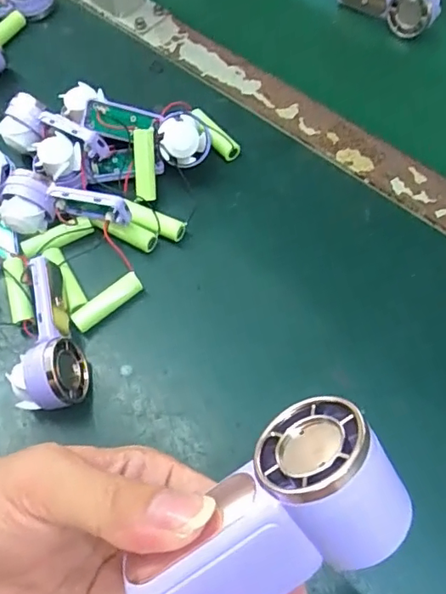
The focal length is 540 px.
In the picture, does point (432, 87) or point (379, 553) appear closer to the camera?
point (379, 553)

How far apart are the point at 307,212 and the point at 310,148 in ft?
0.19

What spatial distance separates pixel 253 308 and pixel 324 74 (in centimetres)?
30.4

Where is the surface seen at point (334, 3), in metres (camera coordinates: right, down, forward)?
(0.105, -0.276, 0.499)

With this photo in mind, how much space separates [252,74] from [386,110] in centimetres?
14.2

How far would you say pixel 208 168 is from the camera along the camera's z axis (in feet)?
1.35

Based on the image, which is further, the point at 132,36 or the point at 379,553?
the point at 132,36

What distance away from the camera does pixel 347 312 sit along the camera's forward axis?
1.157ft

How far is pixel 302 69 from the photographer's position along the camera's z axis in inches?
21.87

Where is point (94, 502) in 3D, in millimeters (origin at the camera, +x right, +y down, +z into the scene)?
(-42, 68, 178)

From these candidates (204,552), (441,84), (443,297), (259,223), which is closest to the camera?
(204,552)

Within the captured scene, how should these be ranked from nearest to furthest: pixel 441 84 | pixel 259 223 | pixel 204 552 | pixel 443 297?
1. pixel 204 552
2. pixel 443 297
3. pixel 259 223
4. pixel 441 84

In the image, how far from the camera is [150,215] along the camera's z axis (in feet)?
1.25

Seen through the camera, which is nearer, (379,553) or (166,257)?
(379,553)

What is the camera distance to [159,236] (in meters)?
0.38

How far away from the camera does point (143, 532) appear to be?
16.9 cm

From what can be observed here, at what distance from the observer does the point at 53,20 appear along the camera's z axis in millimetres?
503

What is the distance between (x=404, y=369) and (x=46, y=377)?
0.21m

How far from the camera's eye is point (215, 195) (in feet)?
1.31

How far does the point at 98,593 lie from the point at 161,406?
0.409 ft

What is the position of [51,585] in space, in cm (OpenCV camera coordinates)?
(-6.7, 11.3, 21.2)

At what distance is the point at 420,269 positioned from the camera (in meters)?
0.36

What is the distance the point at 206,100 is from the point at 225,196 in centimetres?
10.2
